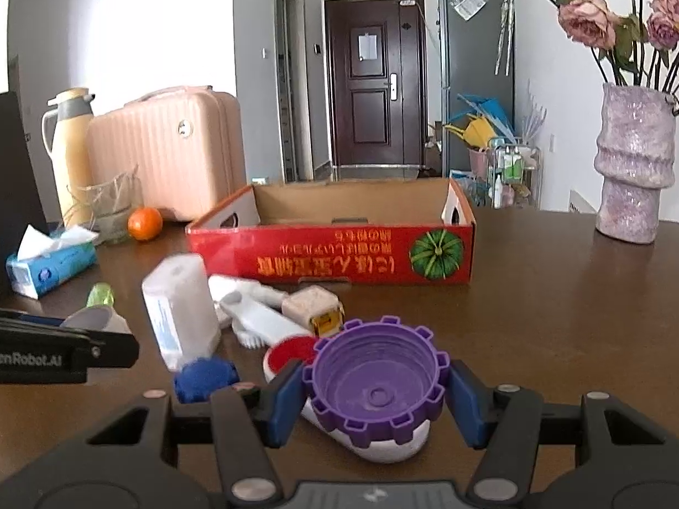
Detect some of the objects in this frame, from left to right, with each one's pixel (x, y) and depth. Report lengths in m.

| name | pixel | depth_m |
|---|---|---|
| blue tissue pack | [34, 277] | 0.437 |
| orange fruit | [144, 224] | 0.619 |
| white plastic bottle | [182, 313] | 0.305 |
| pink suitcase | [184, 143] | 0.627 |
| white brush | [256, 319] | 0.346 |
| red cardboard box | [416, 231] | 0.427 |
| pink ceramic vase | [635, 157] | 0.501 |

